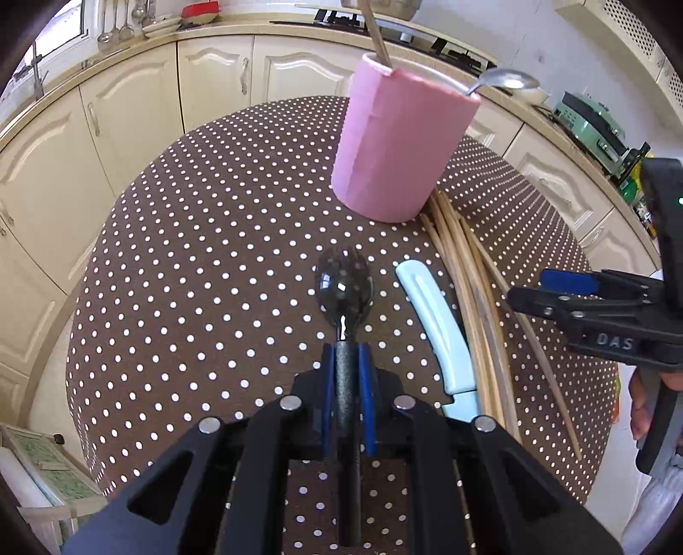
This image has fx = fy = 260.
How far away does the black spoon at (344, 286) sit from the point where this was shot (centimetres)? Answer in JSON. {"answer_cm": 13.0}
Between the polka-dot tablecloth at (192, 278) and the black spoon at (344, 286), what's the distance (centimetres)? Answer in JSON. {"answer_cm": 8.6}
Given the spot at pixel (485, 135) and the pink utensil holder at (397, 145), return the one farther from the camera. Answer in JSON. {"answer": "spot at pixel (485, 135)"}
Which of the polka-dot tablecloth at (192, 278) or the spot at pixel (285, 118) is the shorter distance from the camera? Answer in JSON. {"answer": "polka-dot tablecloth at (192, 278)"}
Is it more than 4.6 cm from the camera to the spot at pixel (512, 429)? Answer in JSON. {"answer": true}
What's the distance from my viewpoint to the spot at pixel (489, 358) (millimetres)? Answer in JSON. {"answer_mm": 134}
